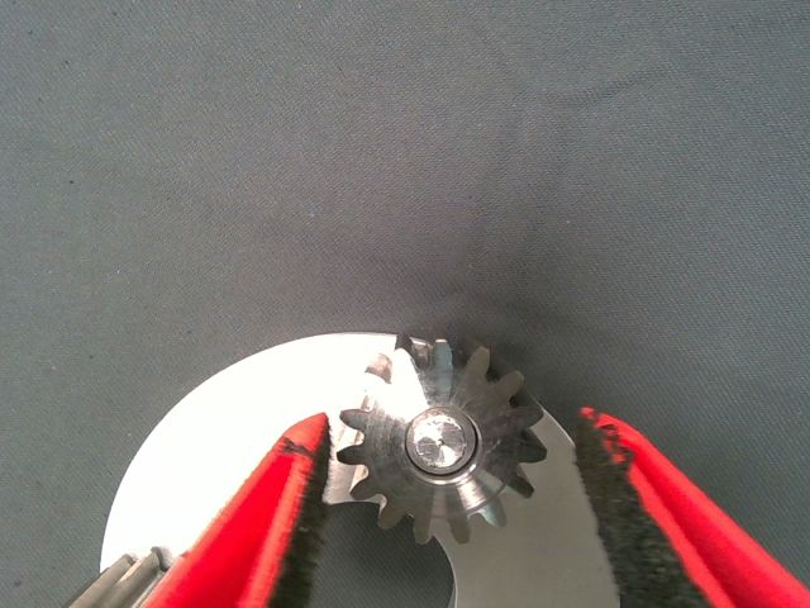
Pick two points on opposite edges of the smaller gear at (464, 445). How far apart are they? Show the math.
Actual size ≈ 3.6 cm
Edge pixels: (361, 432), (543, 456)
Size in pixels = sqrt((543 - 361)^2 + (456 - 432)^2) = 184 px
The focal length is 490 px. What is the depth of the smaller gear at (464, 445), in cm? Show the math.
Depth = focal length * actual size / size in pixels = 490 * 3.6 / 184 = 9.6 cm
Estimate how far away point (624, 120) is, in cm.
13.4
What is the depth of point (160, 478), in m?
0.130
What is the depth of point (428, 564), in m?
0.135
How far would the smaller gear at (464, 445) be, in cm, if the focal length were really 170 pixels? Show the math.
Depth = focal length * actual size / size in pixels = 170 * 3.6 / 184 = 3.3 cm
